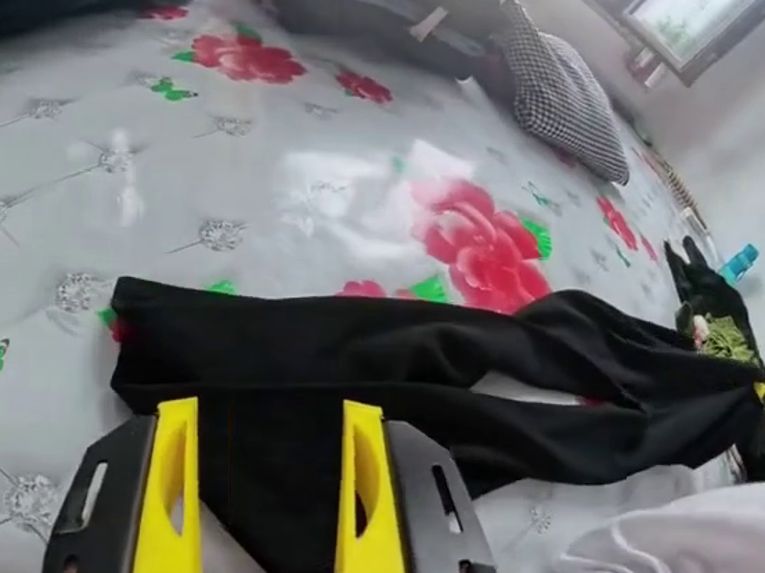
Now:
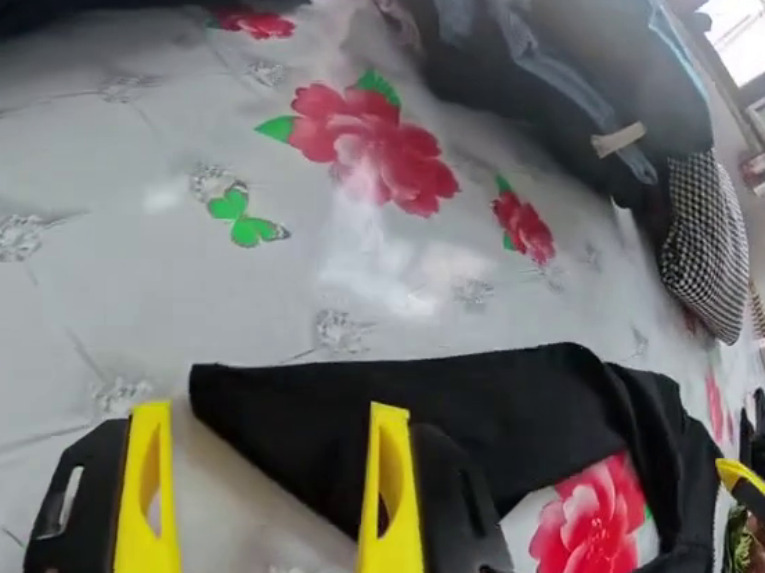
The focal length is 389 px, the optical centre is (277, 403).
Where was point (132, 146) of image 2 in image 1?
[102, 71]
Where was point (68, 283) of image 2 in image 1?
[76, 121]
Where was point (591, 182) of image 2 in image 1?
[433, 68]
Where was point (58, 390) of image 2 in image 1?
[75, 158]
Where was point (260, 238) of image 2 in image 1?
[181, 97]
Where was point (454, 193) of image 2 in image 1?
[304, 74]
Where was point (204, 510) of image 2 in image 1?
[162, 196]
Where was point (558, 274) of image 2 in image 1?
[397, 110]
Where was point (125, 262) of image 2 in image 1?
[107, 111]
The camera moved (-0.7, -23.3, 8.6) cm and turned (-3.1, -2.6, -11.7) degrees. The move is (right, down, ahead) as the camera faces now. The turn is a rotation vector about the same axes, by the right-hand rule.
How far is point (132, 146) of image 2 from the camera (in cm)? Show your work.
Same point in image 1: (102, 71)
Lens distortion: too large to triangulate
Estimated depth ≈ 19.3 cm
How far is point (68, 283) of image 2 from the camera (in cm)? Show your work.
Same point in image 1: (76, 121)
Lens distortion: too large to triangulate
Estimated depth ≈ 17.2 cm
